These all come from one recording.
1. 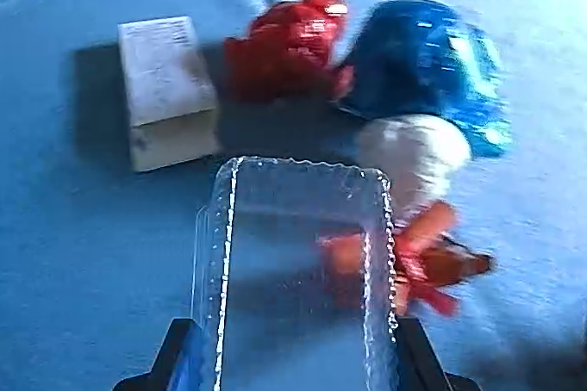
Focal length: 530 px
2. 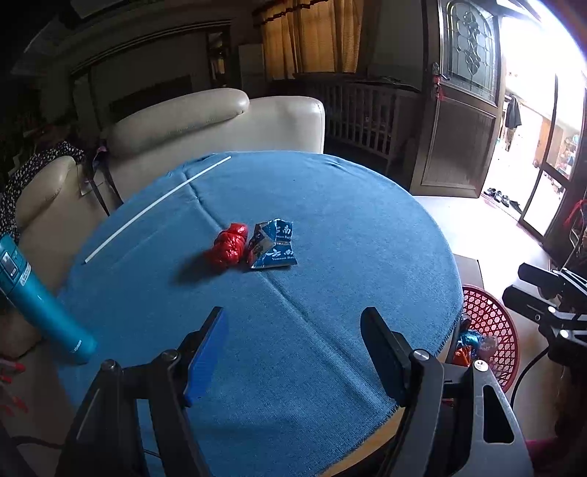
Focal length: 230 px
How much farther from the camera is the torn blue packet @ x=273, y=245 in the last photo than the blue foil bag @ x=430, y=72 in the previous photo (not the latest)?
118 mm
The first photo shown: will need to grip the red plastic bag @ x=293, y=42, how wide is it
~66 mm
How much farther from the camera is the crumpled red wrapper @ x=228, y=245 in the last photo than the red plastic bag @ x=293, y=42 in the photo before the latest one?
43 mm
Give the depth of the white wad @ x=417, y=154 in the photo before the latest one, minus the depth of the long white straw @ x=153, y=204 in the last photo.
-283 mm
